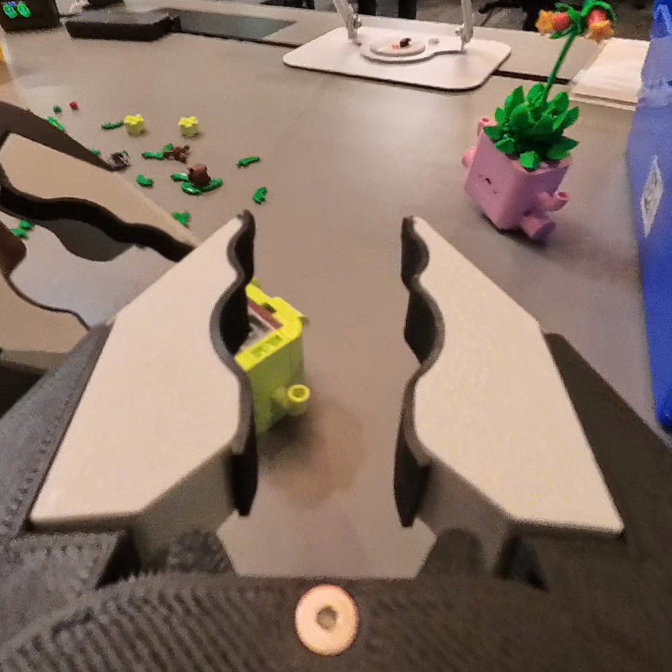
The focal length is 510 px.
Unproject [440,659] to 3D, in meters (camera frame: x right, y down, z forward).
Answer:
(0.010, 0.029, 0.052)

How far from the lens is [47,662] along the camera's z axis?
0.052 meters

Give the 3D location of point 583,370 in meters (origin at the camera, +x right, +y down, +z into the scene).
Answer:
(0.041, 0.004, 0.086)

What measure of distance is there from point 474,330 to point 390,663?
5.5 cm

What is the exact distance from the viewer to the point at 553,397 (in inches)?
3.21

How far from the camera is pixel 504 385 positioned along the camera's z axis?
0.083 m

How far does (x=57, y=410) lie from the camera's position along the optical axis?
0.078m

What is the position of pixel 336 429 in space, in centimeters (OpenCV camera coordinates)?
(0.0, 3.5, 21.5)

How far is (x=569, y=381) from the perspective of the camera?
84 millimetres

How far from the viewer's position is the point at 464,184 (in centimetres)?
34.4

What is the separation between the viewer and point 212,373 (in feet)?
0.276

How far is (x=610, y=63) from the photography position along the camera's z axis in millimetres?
499

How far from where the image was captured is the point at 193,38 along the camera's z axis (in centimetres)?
61.6
